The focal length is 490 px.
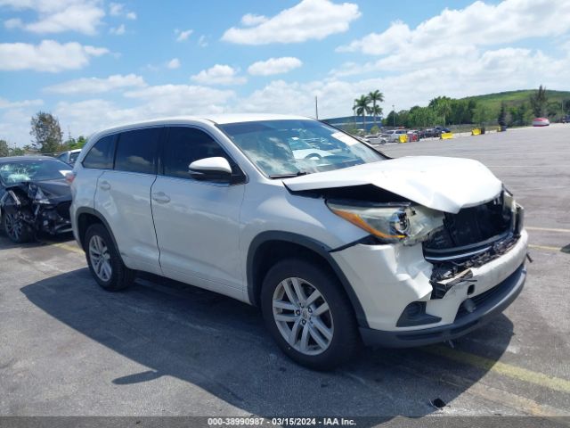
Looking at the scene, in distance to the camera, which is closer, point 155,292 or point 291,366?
point 291,366

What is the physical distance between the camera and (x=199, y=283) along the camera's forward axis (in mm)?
4234

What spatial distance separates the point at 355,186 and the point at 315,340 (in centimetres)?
109

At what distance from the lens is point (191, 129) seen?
436 centimetres

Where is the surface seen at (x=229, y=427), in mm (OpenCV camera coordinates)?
(-331, 1269, 2893)

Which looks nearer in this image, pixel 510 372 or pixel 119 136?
pixel 510 372

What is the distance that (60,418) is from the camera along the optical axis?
3.13 meters

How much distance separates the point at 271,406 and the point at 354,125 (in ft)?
158

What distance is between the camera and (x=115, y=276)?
17.7 feet

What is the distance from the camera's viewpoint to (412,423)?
9.12 feet

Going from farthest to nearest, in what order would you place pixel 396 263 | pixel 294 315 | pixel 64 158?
pixel 64 158 > pixel 294 315 > pixel 396 263

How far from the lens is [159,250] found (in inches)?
180

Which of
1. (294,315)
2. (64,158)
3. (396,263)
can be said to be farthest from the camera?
(64,158)

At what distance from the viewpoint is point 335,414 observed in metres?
2.93

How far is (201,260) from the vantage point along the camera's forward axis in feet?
13.5

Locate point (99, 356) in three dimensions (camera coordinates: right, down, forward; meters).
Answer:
(-1.51, 1.16, 3.96)

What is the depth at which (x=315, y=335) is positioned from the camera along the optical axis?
333 centimetres

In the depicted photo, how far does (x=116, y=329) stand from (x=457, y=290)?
3.08m

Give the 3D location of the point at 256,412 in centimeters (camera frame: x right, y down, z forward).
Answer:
(-18, 123, 302)

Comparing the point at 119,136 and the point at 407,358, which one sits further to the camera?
the point at 119,136

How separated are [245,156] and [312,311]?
4.33 feet

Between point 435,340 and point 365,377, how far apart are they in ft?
2.05

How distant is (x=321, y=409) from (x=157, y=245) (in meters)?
2.33
